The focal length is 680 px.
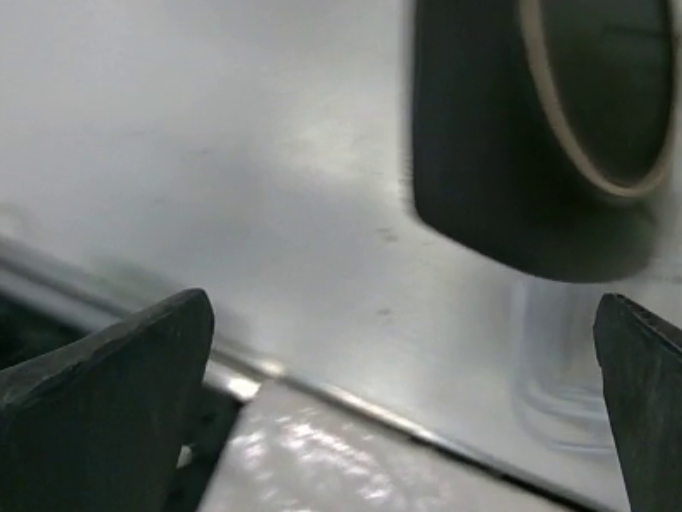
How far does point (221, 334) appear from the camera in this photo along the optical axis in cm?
37.6

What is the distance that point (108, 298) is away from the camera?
397mm

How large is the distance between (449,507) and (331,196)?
17.0 cm

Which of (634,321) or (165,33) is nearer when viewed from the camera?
(634,321)

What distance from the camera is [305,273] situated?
36.8 cm

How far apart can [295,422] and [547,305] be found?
14.1 centimetres

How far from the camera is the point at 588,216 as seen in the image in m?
0.220

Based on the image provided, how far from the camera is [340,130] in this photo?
0.374 metres

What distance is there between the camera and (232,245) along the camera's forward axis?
1.253ft

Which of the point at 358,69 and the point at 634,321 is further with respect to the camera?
the point at 358,69

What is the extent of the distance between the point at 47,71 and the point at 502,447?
34.8 cm

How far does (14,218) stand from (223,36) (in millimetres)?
164

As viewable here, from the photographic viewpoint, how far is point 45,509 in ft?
0.308

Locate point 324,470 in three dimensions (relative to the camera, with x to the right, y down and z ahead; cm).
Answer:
(-0.7, 10.6, 34.4)

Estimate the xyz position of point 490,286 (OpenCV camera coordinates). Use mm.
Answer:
(77, 16, 340)

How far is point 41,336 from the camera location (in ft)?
0.952

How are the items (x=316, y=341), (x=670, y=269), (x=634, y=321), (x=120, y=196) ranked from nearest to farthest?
(x=634, y=321) < (x=670, y=269) < (x=316, y=341) < (x=120, y=196)

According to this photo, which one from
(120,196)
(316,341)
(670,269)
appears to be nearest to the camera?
(670,269)

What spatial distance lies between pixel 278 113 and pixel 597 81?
20.5 cm

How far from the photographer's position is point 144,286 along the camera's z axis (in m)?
0.392

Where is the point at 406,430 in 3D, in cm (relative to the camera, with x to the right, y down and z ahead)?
(3.4, 8.8, 34.2)

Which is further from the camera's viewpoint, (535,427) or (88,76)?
(88,76)

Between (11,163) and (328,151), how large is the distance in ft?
0.651
